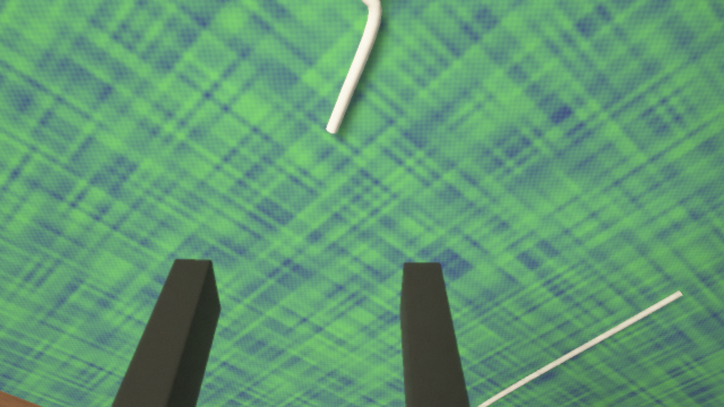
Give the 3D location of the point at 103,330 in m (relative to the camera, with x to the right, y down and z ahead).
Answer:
(-0.138, 0.068, 0.316)

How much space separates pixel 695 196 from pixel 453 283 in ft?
0.38

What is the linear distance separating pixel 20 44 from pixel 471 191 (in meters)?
0.18

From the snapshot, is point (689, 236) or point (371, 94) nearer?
point (371, 94)

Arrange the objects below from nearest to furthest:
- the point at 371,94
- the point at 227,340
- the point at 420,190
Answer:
the point at 371,94, the point at 420,190, the point at 227,340

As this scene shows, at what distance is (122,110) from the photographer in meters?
0.23

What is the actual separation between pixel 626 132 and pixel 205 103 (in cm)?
16.9

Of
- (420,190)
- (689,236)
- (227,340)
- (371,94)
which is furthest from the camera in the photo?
(227,340)

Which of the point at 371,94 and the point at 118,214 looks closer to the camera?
the point at 371,94

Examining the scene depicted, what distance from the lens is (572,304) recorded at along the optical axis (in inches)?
12.23

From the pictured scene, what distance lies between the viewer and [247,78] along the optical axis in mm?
223

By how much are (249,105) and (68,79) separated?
67 mm

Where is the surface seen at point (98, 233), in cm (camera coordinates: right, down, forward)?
(-12.0, 1.4, 27.1)

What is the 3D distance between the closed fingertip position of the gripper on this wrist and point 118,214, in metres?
0.17

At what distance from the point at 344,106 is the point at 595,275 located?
160 mm

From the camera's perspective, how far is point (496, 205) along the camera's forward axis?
26.6cm

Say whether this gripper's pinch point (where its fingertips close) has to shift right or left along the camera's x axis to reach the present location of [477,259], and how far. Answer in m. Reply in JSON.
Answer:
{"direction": "right", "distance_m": 0.067}

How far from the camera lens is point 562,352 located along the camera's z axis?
0.34 metres

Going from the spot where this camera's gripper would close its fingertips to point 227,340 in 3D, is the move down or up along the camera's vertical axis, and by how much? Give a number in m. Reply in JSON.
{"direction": "down", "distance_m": 0.058}

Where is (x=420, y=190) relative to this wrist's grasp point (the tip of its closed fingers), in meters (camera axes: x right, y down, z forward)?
(0.036, -0.023, 0.137)

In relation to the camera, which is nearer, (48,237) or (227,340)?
(48,237)

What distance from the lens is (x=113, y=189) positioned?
0.837 ft

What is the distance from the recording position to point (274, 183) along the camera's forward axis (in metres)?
0.26

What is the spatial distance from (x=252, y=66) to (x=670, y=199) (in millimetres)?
191

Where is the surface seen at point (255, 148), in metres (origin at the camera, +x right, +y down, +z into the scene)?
(-0.044, -0.023, 0.243)

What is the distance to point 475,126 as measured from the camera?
0.24m

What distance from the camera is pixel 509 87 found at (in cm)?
22.8
